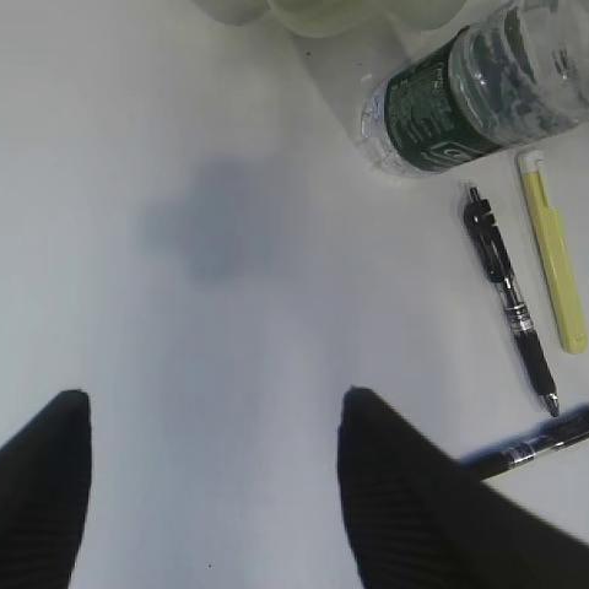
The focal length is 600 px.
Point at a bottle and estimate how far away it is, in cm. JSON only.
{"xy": [512, 82], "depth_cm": 24.0}
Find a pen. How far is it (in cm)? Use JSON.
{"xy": [479, 220], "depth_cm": 35.3}
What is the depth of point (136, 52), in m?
0.309
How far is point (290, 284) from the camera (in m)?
0.326
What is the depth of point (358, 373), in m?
0.335
